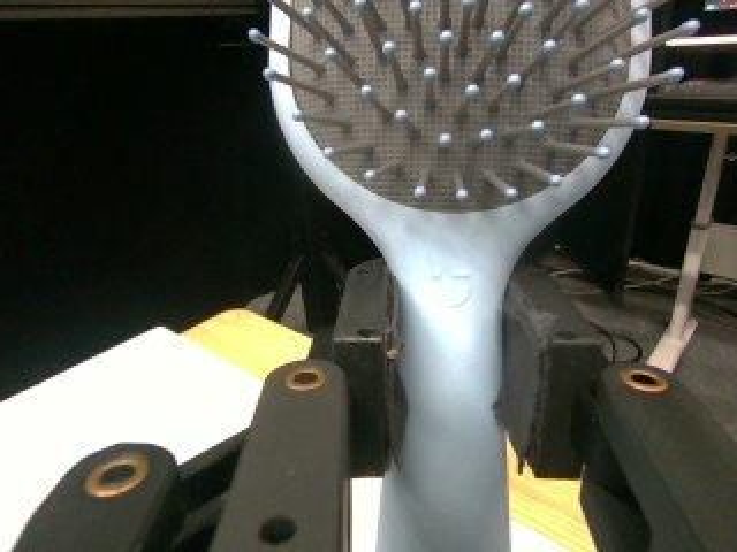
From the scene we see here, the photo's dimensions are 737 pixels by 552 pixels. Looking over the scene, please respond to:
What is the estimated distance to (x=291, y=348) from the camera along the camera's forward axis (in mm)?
540

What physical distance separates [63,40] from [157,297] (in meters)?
0.577

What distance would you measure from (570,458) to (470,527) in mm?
20

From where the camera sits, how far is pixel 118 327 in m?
1.168

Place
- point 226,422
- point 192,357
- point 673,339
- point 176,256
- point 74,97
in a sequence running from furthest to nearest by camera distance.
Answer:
point 673,339
point 176,256
point 74,97
point 192,357
point 226,422

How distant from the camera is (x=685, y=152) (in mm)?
1563

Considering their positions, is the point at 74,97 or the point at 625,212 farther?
the point at 625,212

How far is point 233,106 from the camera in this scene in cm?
133.5

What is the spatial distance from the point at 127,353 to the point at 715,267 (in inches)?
60.10

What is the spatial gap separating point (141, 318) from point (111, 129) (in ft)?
1.417

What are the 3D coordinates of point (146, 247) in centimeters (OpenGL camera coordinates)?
(-52.0, 6.8, -120.2)

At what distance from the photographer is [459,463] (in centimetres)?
8.1

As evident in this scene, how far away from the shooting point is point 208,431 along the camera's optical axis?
410mm

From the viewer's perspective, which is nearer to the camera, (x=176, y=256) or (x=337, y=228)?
(x=176, y=256)

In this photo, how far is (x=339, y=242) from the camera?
5.246 feet

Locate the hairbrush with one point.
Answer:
[450, 228]

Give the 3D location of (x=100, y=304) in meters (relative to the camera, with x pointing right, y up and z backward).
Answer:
(-0.584, -0.063, -1.123)

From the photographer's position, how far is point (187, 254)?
1.308 meters
